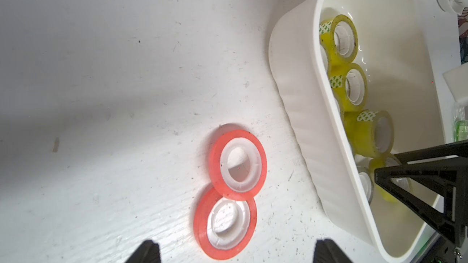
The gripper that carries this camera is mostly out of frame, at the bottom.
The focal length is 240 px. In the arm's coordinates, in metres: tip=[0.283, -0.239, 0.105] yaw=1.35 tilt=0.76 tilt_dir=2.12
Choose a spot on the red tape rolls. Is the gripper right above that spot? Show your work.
Red tape rolls: at (239, 167)
Going straight down, the gripper lands at: (167, 192)
Gap right in the picture ≈ 0.059 m
Gap up in the picture ≈ 0.010 m
Picture right, in the arm's axes = (cos(yaw), sin(yaw)) = (cos(1.35), sin(1.35)) = (0.219, 0.976)
Picture up, in the arm's axes = (-sin(yaw), cos(yaw)) = (-0.976, 0.219)
Move = gap right * picture right + gap up * picture up = 0.059 * (0.219, 0.976) + 0.010 * (-0.976, 0.219) = (0.003, 0.060) m
Goal = tip + move = (0.283, -0.239) + (0.003, 0.060) = (0.286, -0.179) m
Distance to move = sqrt(0.003^2 + 0.060^2) = 0.060 m
Lined up (within 0.02 m)? 0.060 >= 0.02, so no
